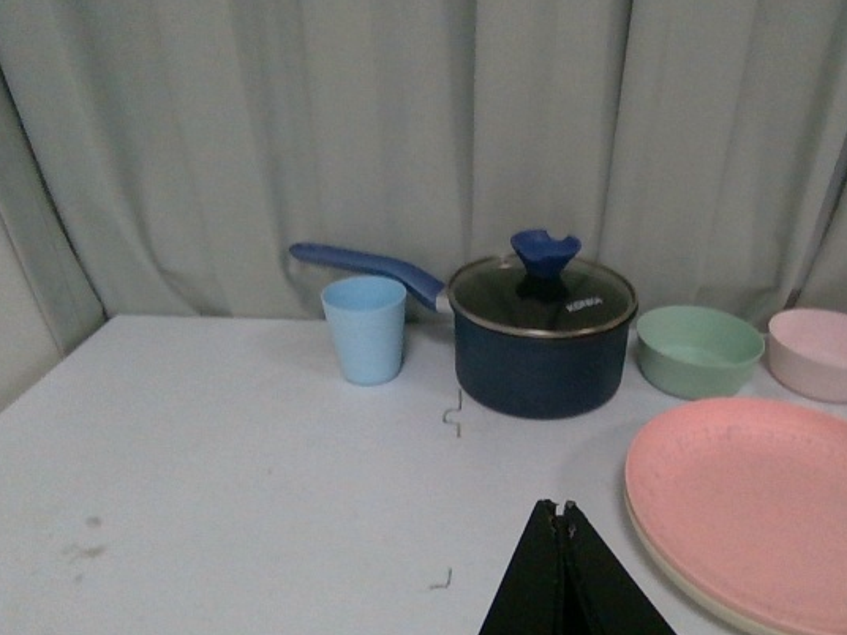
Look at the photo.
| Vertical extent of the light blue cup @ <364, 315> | 3.2 in |
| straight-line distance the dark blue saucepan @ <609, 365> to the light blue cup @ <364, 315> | 8.5 in |
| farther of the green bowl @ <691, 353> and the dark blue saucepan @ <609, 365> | the green bowl |
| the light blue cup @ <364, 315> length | 4.1 in |
